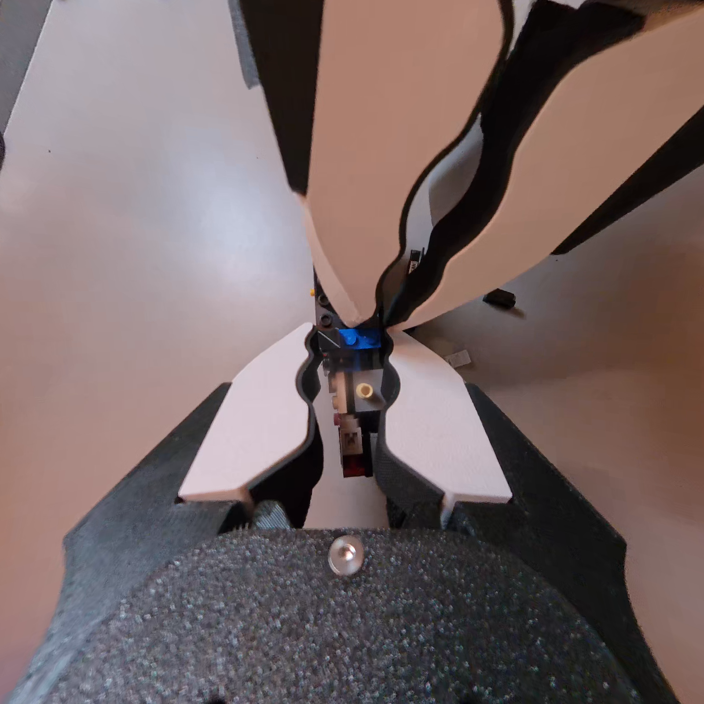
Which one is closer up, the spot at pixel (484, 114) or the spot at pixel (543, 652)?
the spot at pixel (543, 652)
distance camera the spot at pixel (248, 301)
194 mm
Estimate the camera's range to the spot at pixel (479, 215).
70 mm
